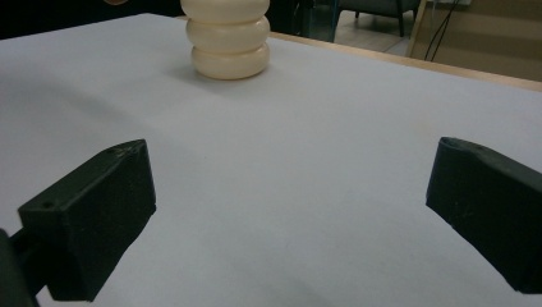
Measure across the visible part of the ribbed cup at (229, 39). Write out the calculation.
Physical span ≈ 9.0 cm
Edge pixels: (189, 39), (266, 39)
Span in the image = 266 - 189 = 77 px
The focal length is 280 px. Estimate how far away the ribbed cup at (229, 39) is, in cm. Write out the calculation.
Depth = focal length * physical span / span in the image = 280 * 9.0 / 77 = 32.7 cm
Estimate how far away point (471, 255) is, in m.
0.153
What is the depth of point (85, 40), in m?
0.491
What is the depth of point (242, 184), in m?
0.200
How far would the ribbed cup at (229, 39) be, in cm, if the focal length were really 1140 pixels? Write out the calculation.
Depth = focal length * physical span / span in the image = 1140 * 9.0 / 77 = 133.2 cm
